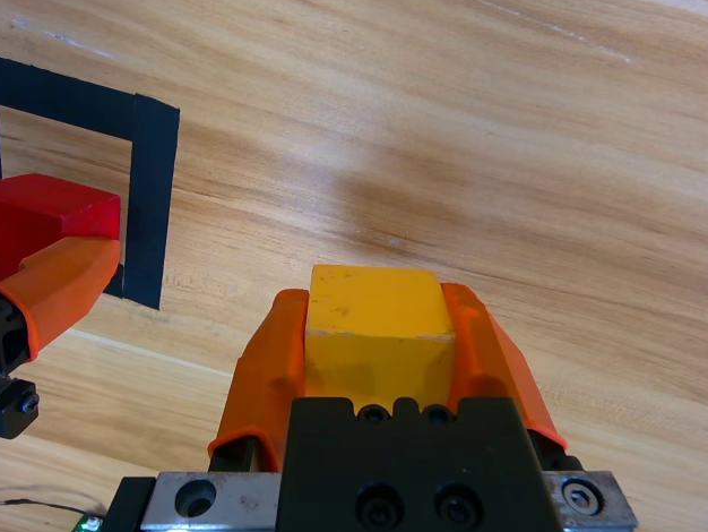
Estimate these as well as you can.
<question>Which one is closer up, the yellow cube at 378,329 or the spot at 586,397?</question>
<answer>The yellow cube at 378,329 is closer to the camera.</answer>
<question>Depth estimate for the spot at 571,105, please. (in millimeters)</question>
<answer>174 mm from the camera.</answer>
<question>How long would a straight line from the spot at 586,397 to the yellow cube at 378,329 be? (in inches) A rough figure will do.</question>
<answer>Looks like 6 in.</answer>
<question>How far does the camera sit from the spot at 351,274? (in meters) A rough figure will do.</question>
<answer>0.14 m.</answer>
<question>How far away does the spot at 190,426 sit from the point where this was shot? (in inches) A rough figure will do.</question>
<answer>Approximately 10 in.</answer>
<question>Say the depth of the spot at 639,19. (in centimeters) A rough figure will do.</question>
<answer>Maybe 16 cm.</answer>
